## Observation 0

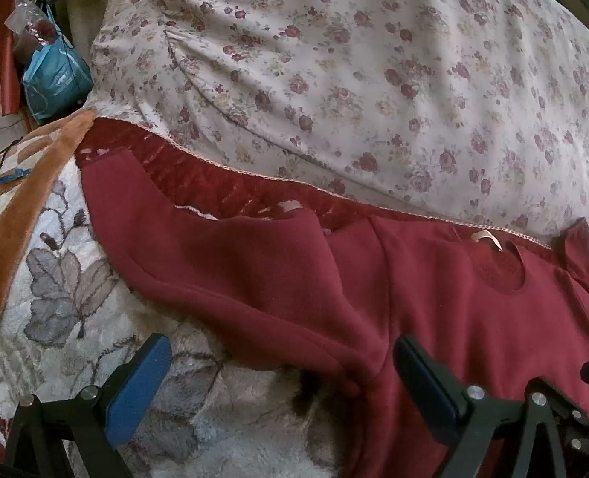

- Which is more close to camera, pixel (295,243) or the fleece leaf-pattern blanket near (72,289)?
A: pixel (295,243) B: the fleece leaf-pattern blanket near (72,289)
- A
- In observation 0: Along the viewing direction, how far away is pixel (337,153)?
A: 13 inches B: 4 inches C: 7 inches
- A
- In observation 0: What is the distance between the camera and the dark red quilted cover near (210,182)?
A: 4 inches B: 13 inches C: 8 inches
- B
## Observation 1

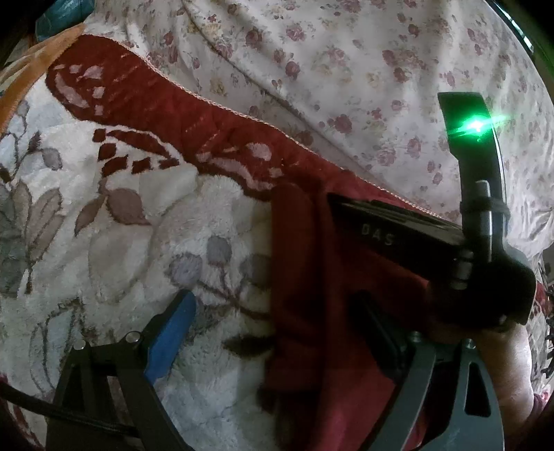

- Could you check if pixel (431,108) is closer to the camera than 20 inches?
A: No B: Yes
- B
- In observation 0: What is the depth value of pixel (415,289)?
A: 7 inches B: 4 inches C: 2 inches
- A
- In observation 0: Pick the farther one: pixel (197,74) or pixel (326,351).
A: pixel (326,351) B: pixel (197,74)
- B
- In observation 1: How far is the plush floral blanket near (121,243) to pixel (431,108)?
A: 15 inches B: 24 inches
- A
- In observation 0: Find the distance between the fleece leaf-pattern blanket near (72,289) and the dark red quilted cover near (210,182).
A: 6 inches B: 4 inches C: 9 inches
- C
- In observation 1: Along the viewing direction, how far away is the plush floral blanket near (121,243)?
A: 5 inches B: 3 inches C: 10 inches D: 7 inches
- A
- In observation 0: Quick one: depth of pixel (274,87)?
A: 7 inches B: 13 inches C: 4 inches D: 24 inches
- B
